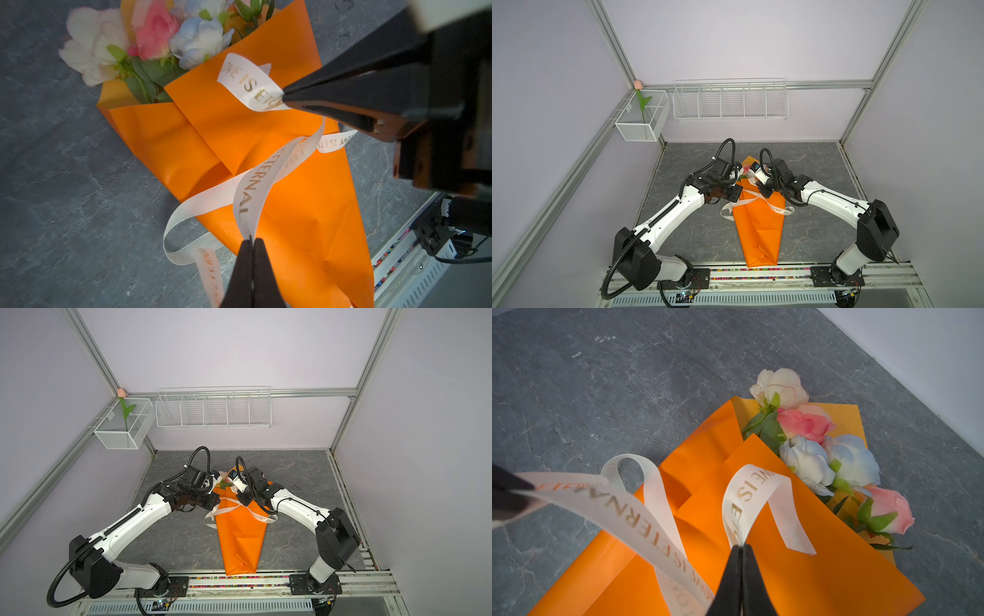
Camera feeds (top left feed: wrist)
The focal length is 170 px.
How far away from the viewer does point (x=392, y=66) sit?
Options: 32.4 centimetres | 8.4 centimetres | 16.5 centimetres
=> 8.4 centimetres
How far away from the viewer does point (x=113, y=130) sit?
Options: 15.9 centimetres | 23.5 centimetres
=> 23.5 centimetres
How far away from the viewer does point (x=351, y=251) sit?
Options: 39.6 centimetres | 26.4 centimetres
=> 26.4 centimetres
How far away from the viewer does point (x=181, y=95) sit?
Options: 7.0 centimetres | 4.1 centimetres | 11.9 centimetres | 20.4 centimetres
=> 20.4 centimetres
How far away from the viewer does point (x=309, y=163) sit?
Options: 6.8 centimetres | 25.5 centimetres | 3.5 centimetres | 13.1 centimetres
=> 25.5 centimetres
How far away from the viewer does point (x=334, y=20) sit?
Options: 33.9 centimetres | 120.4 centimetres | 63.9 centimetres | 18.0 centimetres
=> 33.9 centimetres
